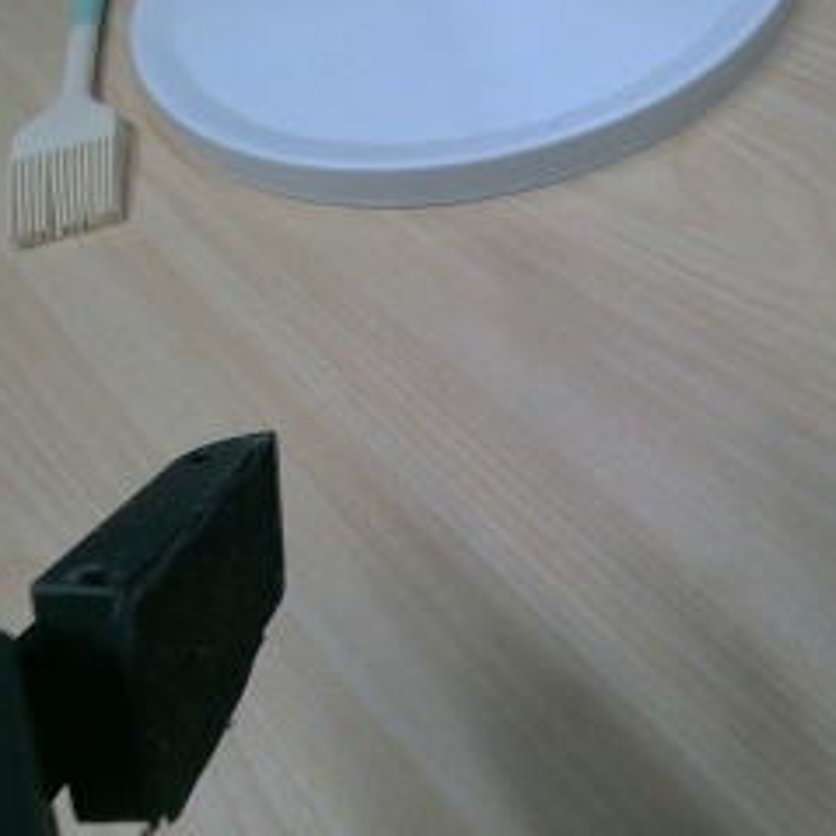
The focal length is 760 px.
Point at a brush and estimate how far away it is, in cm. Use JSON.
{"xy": [68, 166], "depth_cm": 20.6}
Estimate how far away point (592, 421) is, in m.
0.15
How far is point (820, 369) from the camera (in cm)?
15.2
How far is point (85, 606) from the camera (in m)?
0.06
